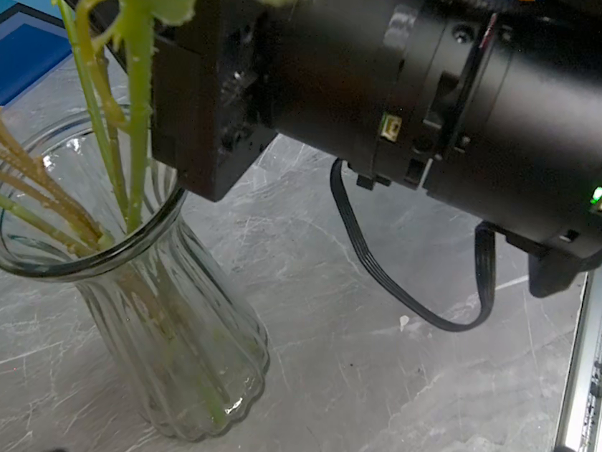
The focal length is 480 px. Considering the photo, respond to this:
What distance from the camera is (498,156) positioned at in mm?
125

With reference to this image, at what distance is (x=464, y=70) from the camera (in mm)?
125

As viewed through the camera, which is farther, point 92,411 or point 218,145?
point 92,411

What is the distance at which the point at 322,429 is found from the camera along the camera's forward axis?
357 millimetres

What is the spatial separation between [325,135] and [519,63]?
5.6 centimetres

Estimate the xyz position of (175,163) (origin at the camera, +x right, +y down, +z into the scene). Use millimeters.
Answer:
(-37, -18, 143)

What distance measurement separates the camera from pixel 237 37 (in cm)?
12.1

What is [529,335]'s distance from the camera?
378 mm

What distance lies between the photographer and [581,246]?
0.132 metres

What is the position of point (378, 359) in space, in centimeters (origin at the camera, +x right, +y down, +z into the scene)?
(6.0, 9.7, 38.2)

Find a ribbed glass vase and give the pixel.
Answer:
(175, 346)

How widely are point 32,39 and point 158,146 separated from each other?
68.7cm

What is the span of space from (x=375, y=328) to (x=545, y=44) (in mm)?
301

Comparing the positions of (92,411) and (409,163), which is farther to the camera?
(92,411)

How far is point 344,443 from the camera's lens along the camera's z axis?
350mm

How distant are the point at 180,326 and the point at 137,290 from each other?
43 millimetres

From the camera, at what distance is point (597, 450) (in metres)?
0.328

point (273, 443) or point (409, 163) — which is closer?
point (409, 163)
